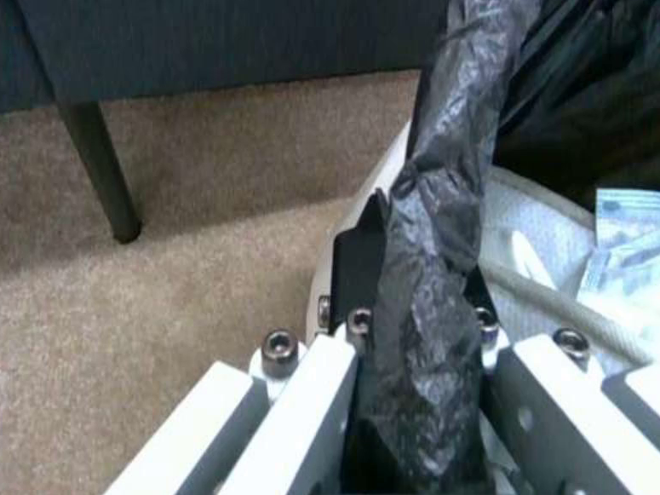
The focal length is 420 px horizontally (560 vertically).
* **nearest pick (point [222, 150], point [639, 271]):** point [639, 271]
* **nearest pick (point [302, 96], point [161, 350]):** point [161, 350]
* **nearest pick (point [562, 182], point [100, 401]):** point [562, 182]
